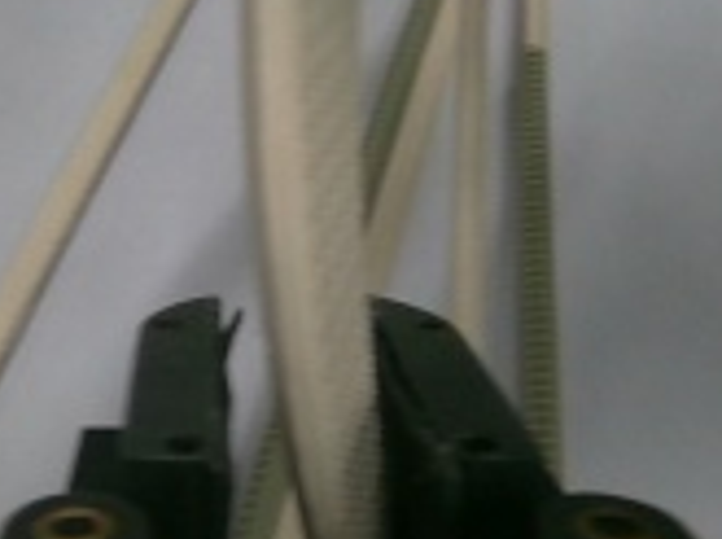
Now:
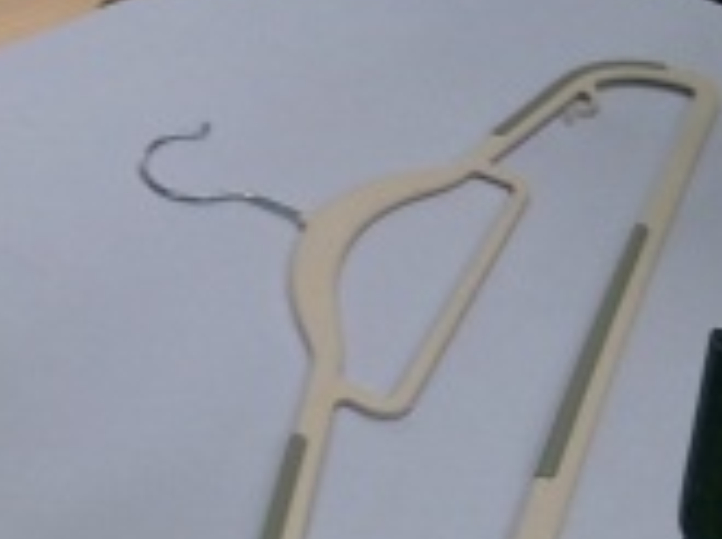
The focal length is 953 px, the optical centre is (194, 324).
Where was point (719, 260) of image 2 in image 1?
[565, 25]
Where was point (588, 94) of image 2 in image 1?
out of view
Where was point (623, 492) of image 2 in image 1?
out of view
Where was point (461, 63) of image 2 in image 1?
out of view
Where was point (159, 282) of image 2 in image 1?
out of view
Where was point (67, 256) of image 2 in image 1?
out of view
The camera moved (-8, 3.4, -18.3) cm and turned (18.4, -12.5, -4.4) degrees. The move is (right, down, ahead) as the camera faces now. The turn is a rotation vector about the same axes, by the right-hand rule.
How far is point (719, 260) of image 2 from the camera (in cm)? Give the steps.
In image 1: (565, 25)
Lens distortion: small
Corrected for the turn = (565, 25) rotated by (-18.4, 12.5, 4.4) degrees = (820, 365)
Disparity in y = 365 - 260 = 105 px
Pixels from centre = 365 - 324 = 41 px
Depth = (focal length * move down - pixels from centre * move ahead) / disparity = (953 * 3.4 - 41 * (-18.3)) / 105 = (3240.2 - (-750.3)) / 105 = 3990.5 / 105 = 38.0 cm
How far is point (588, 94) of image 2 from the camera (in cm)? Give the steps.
In image 1: out of view, so can't triangulate
Estimated depth ~ 46.4 cm
